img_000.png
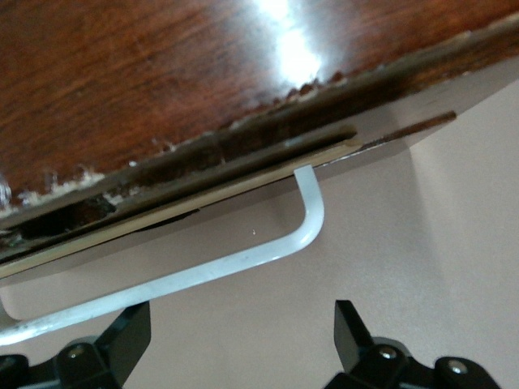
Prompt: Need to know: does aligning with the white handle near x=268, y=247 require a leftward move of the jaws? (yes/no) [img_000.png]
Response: no

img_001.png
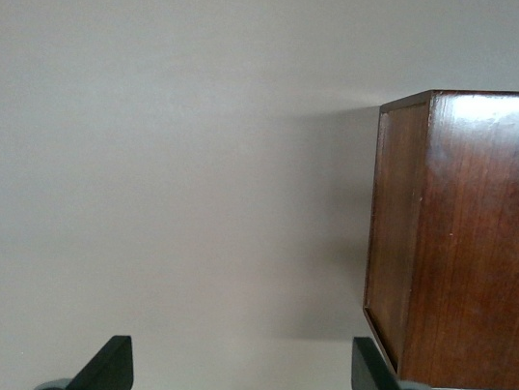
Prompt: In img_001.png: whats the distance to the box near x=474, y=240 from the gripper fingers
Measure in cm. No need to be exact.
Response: 34

